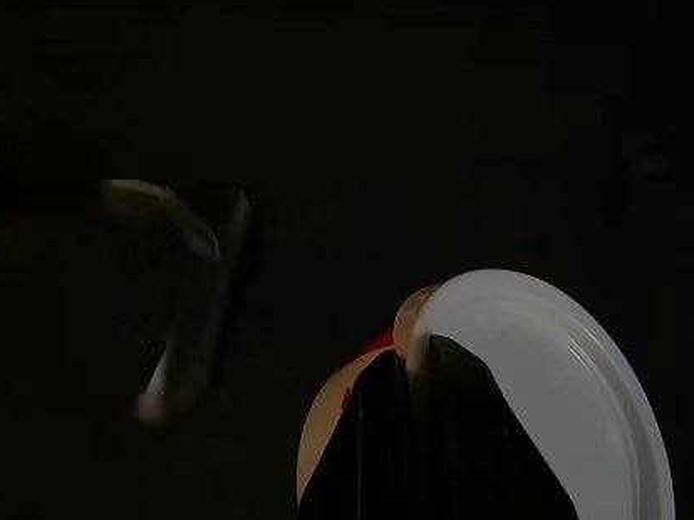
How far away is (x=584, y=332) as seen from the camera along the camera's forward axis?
13.9cm

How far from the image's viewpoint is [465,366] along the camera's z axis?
92mm

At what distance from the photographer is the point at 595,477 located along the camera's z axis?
0.135 meters

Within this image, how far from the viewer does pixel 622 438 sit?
138 mm

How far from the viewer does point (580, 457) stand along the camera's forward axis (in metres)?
0.136
